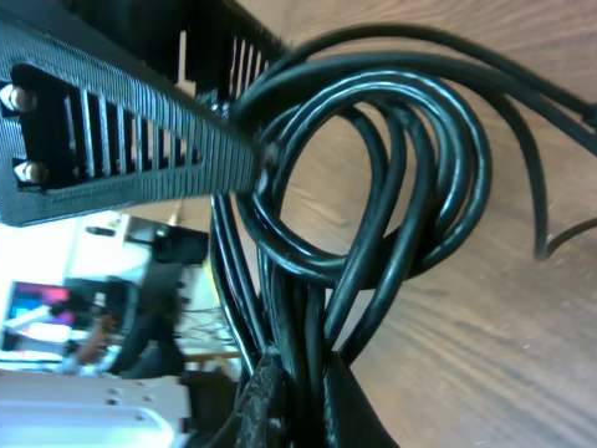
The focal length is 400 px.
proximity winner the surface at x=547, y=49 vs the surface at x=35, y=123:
the surface at x=35, y=123
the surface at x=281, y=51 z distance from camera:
0.195 m
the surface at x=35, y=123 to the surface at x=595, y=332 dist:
0.307 m
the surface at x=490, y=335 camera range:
0.307 m
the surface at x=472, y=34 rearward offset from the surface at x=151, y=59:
0.214 m
